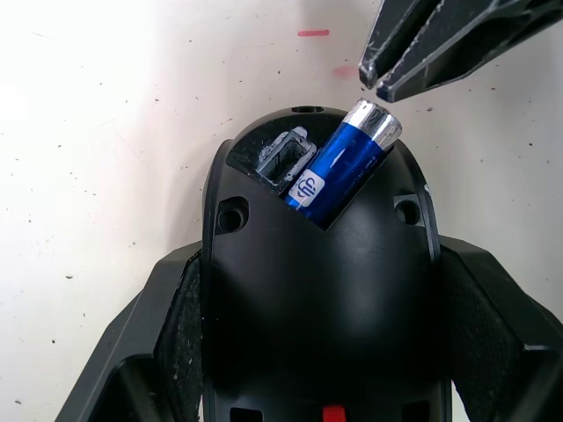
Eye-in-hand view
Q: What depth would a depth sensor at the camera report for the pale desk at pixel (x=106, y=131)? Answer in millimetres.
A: 112
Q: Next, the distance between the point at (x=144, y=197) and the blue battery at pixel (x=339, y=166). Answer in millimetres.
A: 61
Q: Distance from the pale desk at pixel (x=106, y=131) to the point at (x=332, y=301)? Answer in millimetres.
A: 90
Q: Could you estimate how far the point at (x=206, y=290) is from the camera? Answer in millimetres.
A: 79
